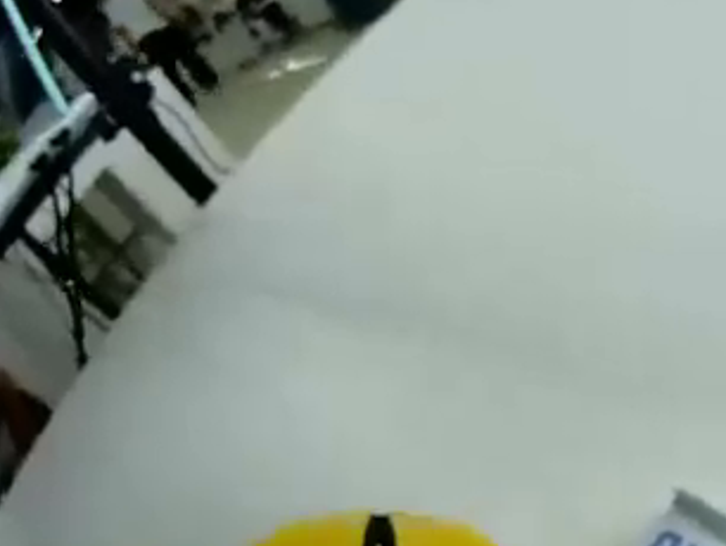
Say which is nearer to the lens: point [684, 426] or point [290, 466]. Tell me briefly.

Closer: point [684, 426]

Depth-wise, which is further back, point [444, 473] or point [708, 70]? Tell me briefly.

Point [708, 70] is the farther one.

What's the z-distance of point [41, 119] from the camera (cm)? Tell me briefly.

That's 37.3 cm.

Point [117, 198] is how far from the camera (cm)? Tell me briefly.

It's about 168.8 cm away.

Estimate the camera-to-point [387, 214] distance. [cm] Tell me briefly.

Depth: 28.7 cm.

